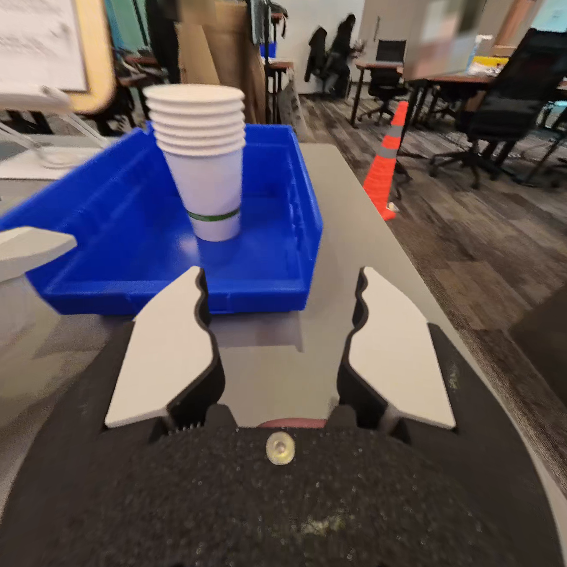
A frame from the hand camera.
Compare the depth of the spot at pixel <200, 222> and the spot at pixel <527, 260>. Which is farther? the spot at pixel <527, 260>
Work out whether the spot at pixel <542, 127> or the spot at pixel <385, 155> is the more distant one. the spot at pixel <542, 127>
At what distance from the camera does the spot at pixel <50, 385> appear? 18.0 cm
